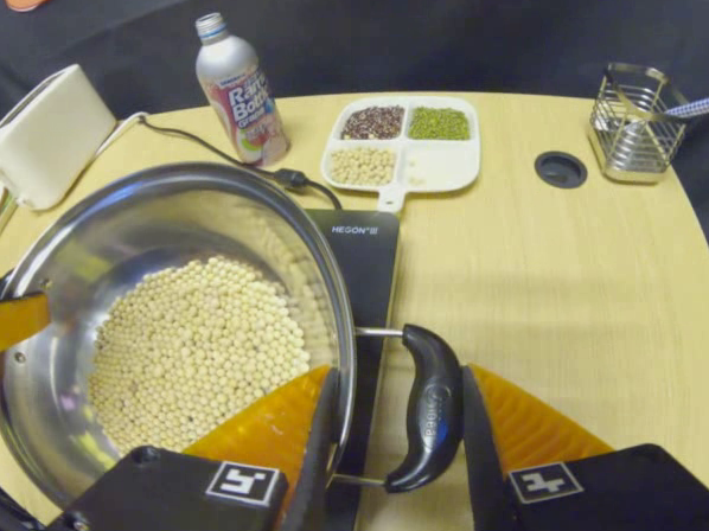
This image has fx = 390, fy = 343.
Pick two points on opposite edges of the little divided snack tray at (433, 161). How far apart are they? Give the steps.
Real size: about 16.2 cm
Edges: (323, 154), (479, 154)
Size in the image = 479 - 323 = 156 px
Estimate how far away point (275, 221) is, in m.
0.198
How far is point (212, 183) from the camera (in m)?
0.209
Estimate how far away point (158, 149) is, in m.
0.485
